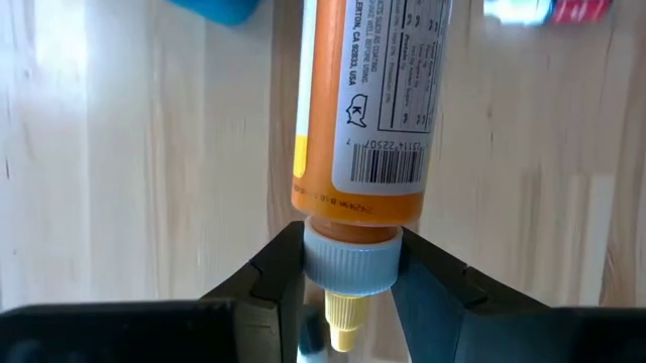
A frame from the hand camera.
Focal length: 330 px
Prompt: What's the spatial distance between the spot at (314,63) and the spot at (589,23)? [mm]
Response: About 157 mm apart.

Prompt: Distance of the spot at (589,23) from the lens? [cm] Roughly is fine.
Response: It's about 15 cm away.

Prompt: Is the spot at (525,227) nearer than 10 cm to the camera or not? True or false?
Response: False

